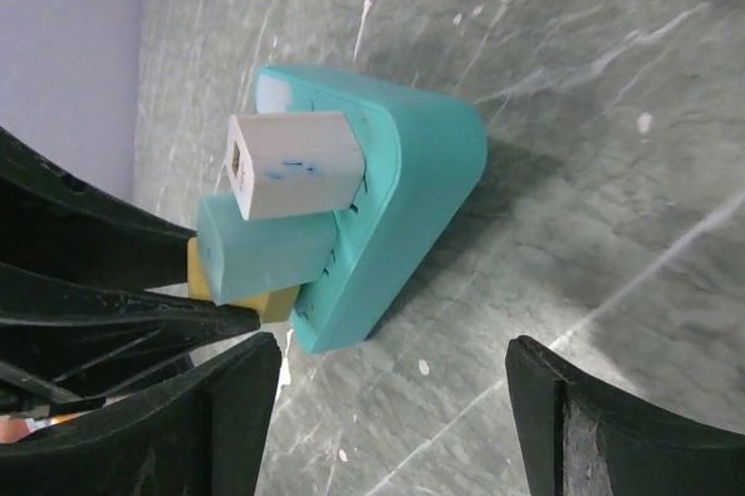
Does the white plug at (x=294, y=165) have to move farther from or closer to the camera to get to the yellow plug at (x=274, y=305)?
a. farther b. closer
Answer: a.
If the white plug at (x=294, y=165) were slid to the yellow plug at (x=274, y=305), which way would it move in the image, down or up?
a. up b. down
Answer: b.
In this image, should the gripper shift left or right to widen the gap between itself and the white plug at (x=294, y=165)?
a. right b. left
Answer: a.
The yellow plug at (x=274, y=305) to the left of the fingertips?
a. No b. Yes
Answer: b.
